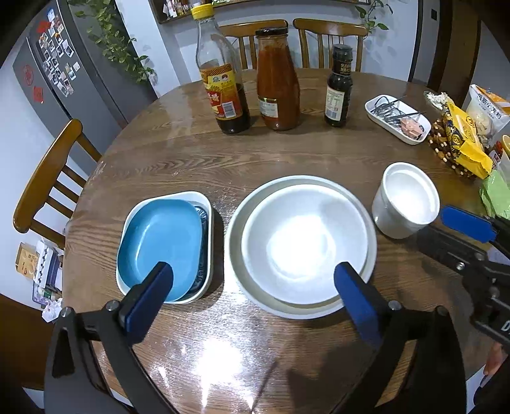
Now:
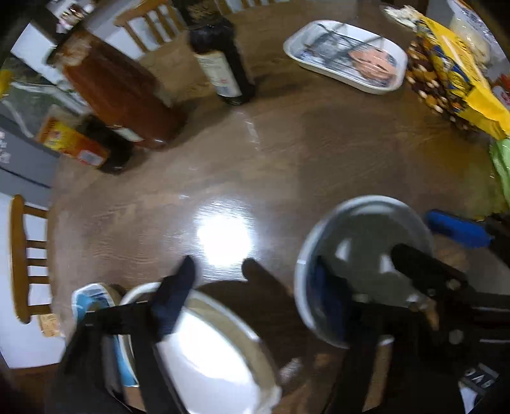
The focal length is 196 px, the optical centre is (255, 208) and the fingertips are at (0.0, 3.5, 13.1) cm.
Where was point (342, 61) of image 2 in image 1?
[393, 122]
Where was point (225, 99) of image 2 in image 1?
[328, 120]
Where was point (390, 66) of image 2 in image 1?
[420, 131]
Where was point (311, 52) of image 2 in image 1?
[377, 112]
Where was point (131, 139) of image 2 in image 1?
[266, 114]
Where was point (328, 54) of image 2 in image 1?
[386, 116]
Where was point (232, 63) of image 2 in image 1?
[344, 102]
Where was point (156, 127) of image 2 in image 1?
[286, 116]
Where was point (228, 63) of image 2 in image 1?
[343, 100]
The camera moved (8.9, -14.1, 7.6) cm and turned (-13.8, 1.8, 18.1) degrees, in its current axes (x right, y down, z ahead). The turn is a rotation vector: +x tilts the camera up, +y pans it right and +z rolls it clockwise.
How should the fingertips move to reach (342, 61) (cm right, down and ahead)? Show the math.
In image 1: (393, 122)
Lens distortion: too large to triangulate
Depth by eye ≈ 17.2 cm
Right of the camera ≈ 10.6 cm
Down from the camera ≈ -18.0 cm
From the fingertips = (right, down, depth) − fingertips = (10.6, -18.0, 17.2) − (0.0, 3.5, 13.1) = (10.6, -21.5, 4.1) cm
Would closing now pinch that exact spot? no
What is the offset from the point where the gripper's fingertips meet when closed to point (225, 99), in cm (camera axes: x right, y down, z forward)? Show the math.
In image 1: (328, 120)
Lens distortion: too large to triangulate
Depth by eye ≈ 19.0 cm
Right of the camera ≈ -3.3 cm
Down from the camera ≈ -11.9 cm
From the fingertips = (right, down, depth) − fingertips = (-3.3, -11.9, 19.0) − (0.0, 3.5, 13.1) = (-3.3, -15.4, 5.9) cm
Would closing now pinch that exact spot? no
